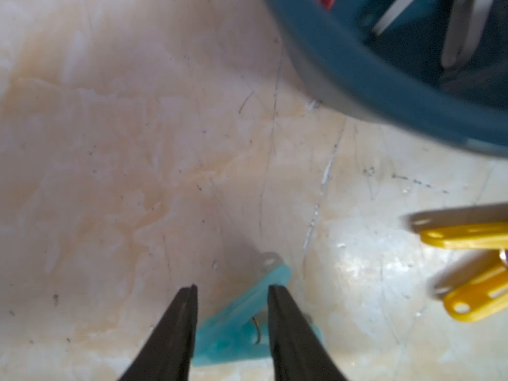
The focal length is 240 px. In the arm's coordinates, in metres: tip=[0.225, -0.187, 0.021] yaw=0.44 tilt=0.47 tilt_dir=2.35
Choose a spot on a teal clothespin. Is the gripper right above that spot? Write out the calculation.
Teal clothespin: at (232, 331)
Spot straight below the gripper: (236, 279)
Error right in the picture ~ -0.002 m
Error up in the picture ~ -0.022 m
Picture right, in the arm's axes = (cos(yaw), sin(yaw)) = (cos(0.44), sin(0.44)) = (0.905, 0.426)
Picture up, in the arm's axes = (-sin(yaw), cos(yaw)) = (-0.426, 0.905)
Move = error right * picture right + error up * picture up = -0.002 * (0.905, 0.426) + (-0.022) * (-0.426, 0.905) = (0.008, -0.021) m
New position = tip + move = (0.225, -0.187) + (0.008, -0.021) = (0.233, -0.208) m
Length of the move = sqrt(0.008**2 + (-0.021)**2) = 0.022 m
Lined up (within 0.02 m)? 0.022 >= 0.02, so no
